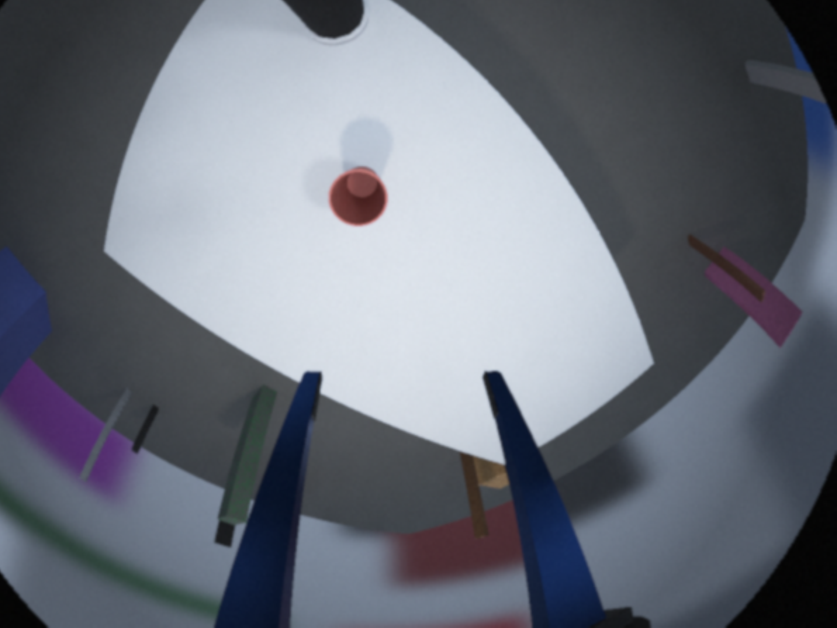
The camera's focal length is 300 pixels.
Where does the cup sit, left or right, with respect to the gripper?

Should be left.

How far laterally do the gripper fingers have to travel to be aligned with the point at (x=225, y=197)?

From here, 26.8 cm left.

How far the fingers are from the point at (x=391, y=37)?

Something like 42.2 cm.

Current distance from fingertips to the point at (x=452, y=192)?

Approximately 37.1 cm.

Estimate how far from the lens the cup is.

That's 42.4 cm.

